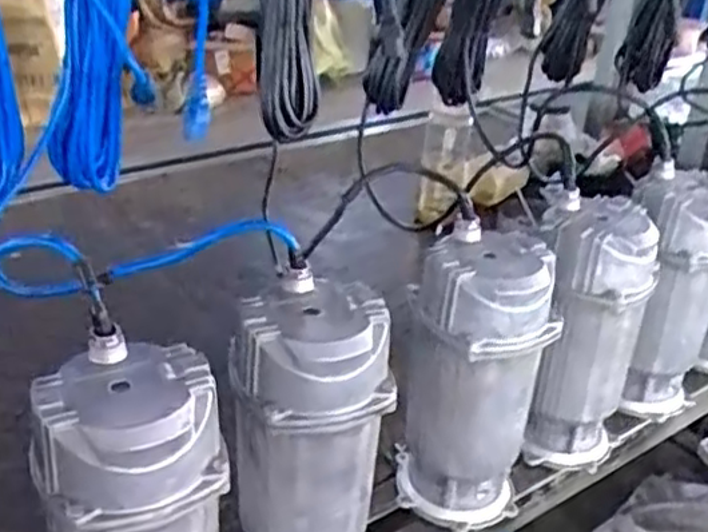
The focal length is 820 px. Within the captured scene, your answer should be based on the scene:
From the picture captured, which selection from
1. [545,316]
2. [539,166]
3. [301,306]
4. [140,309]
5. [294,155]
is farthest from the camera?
[294,155]

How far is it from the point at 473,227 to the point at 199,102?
290 millimetres

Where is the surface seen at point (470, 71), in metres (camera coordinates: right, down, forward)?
(0.164, -0.272, 1.151)

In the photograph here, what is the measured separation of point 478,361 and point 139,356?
0.325 meters

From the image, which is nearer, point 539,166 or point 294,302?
point 294,302

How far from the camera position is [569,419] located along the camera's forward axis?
919 millimetres

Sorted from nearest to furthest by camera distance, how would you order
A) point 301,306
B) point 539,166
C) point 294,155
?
point 301,306, point 539,166, point 294,155

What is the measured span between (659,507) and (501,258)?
131.4 cm

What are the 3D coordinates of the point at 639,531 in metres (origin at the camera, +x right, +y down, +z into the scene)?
(0.633, 0.589, 1.829)

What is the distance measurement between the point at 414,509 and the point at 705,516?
112.4 centimetres

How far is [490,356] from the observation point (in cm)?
75.9

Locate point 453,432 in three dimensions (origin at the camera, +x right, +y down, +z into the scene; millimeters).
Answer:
(98, 164, 808)

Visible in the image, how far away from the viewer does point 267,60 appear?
87.4cm

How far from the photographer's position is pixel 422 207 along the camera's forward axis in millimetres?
1563

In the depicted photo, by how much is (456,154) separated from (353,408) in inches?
38.72

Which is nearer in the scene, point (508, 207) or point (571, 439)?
point (571, 439)

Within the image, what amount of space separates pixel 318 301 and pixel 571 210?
0.345m

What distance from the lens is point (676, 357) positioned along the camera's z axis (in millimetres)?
1024

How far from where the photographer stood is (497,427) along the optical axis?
2.626 feet

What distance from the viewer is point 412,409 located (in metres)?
0.830

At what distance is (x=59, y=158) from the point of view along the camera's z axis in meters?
0.818

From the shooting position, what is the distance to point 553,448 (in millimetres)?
941

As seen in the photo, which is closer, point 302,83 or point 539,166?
point 302,83
